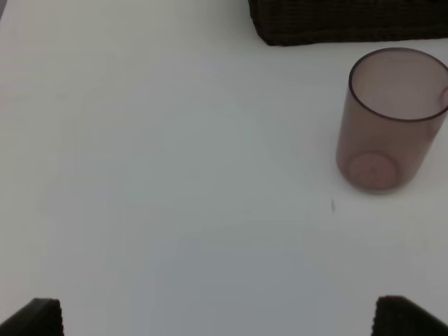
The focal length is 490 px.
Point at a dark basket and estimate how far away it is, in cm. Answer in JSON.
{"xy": [344, 20], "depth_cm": 46.7}
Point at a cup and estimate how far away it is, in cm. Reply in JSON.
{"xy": [393, 120], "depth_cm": 31.6}
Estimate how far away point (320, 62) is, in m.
0.476
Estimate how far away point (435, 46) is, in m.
0.477
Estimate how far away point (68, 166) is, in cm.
43.0
